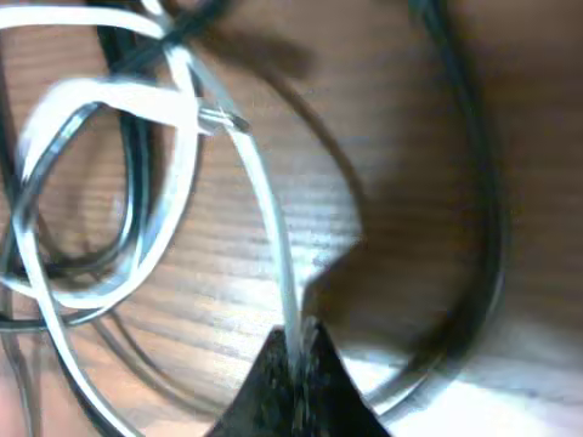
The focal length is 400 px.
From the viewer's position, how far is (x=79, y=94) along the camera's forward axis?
10.8 centimetres

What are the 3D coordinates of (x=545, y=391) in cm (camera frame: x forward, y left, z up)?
(8.3, -5.3, -3.6)

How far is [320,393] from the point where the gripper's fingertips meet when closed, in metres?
0.035

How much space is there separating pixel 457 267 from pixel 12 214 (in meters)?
0.137

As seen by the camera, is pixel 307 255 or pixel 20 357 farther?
pixel 20 357

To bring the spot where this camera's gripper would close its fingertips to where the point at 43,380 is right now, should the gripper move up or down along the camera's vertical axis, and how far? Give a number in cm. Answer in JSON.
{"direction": "down", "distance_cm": 2.9}

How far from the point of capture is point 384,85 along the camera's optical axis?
81 millimetres

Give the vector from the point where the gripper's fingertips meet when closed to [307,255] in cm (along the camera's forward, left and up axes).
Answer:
(0.1, -0.5, 2.5)

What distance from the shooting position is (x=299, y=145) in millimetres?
91

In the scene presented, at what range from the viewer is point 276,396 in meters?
0.062

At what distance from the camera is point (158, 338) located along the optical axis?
0.403 ft

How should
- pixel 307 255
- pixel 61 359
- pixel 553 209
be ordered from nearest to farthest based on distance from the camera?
pixel 553 209, pixel 307 255, pixel 61 359

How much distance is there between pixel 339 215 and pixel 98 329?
0.095 meters

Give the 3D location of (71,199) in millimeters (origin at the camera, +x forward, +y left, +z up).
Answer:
(123, 70, 6)

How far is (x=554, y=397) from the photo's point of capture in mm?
82

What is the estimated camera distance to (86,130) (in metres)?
0.114

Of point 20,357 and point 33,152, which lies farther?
point 20,357

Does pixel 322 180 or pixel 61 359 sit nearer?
pixel 322 180

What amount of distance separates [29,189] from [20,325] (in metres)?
0.057

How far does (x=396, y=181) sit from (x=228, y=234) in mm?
45

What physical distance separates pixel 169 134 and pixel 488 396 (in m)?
0.099

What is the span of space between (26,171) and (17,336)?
0.231 ft

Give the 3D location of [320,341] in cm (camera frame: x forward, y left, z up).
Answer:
(8.0, -0.6, -2.5)

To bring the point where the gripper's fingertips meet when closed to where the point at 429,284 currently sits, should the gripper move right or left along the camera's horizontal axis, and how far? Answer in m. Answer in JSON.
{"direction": "right", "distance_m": 0.031}

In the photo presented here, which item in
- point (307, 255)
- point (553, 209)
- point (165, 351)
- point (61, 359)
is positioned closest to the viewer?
point (553, 209)

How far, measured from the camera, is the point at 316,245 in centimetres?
9.5

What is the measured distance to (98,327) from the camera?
0.132 m
